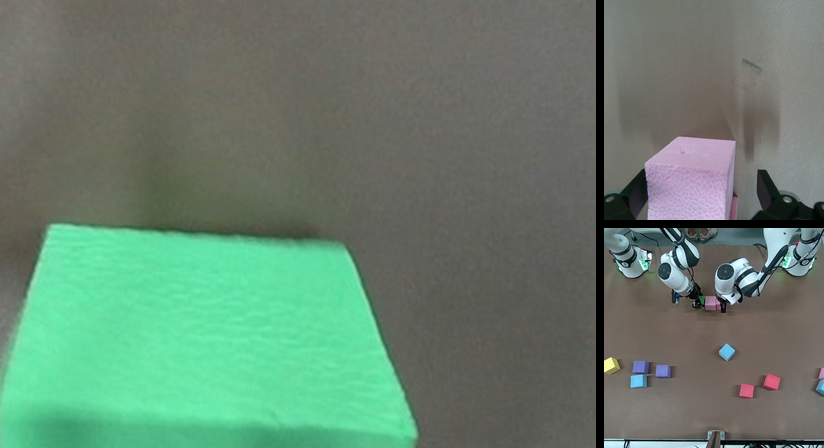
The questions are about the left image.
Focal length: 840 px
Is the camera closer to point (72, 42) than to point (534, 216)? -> yes
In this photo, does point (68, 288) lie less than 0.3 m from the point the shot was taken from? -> yes
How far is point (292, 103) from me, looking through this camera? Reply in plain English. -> Seen from the camera, point (292, 103) lies at a depth of 0.159 m.
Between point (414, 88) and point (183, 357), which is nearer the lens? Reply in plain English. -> Out of point (183, 357) and point (414, 88), closest to the camera is point (183, 357).
